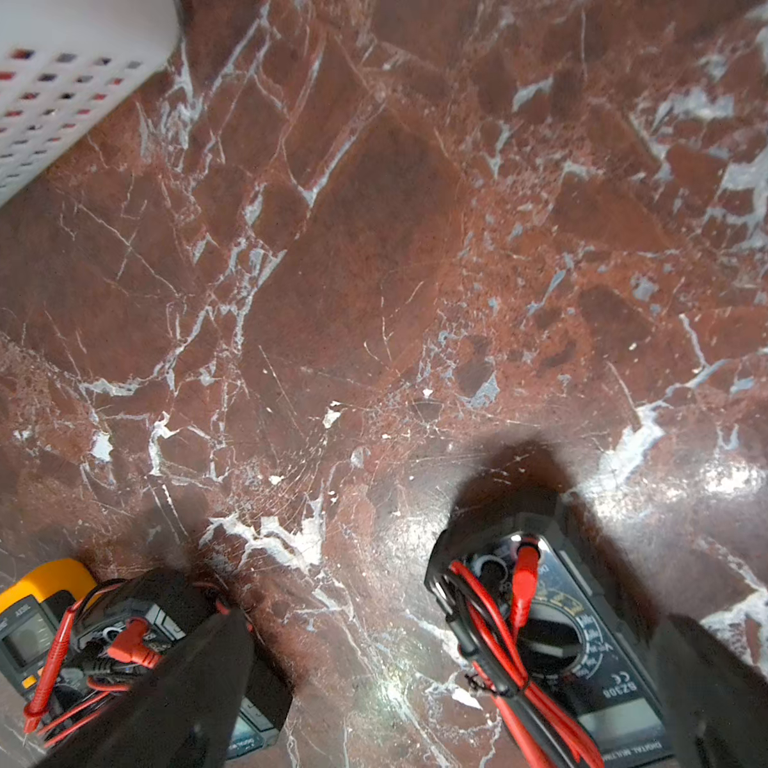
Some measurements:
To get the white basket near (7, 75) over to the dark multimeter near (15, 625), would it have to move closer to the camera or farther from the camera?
Farther.
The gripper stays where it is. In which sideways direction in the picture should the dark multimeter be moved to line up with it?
Right.
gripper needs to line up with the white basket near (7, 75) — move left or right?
Left.
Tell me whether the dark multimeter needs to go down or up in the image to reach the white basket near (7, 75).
Up.
